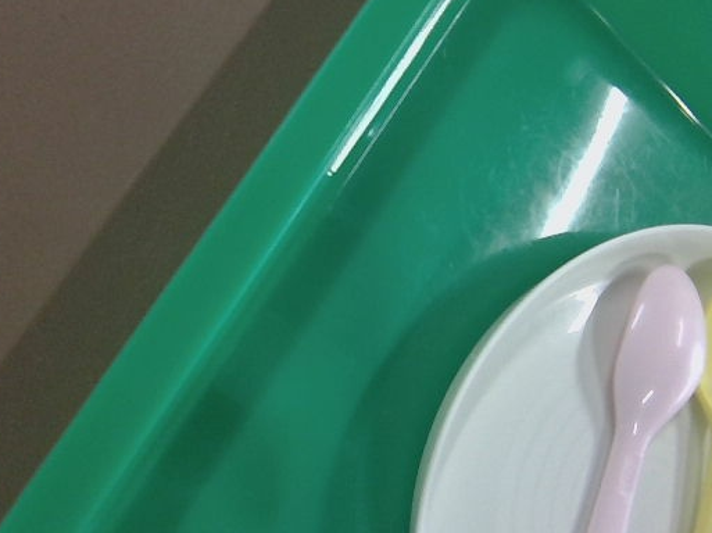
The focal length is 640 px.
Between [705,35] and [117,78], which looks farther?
[705,35]

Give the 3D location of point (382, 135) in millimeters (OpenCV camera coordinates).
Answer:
(8, -38, 185)

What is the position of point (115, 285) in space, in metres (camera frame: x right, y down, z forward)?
(-0.061, 0.005, 0.165)

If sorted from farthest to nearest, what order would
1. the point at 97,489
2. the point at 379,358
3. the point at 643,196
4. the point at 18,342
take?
the point at 643,196, the point at 379,358, the point at 18,342, the point at 97,489

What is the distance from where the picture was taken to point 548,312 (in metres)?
0.195

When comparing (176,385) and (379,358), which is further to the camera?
(379,358)

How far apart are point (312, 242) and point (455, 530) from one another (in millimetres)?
94

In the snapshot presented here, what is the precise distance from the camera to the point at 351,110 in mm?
155

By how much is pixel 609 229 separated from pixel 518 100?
54 mm

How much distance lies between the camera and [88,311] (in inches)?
6.41

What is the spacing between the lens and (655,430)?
204 millimetres

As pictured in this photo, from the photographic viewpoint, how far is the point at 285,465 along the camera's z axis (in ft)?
0.579

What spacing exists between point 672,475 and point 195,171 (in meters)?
0.185

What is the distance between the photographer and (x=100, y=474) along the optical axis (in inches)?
5.32

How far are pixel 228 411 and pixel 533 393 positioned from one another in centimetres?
9.2

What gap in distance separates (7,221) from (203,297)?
55 millimetres

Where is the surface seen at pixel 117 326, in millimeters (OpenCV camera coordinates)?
(-60, 15, 165)

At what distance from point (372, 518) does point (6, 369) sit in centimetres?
10.5

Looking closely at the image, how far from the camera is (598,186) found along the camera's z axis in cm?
21.1

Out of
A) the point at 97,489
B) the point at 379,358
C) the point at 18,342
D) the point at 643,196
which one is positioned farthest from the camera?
the point at 643,196

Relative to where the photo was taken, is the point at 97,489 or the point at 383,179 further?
the point at 383,179

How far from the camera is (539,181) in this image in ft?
0.666

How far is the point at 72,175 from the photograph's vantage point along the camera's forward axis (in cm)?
16.2
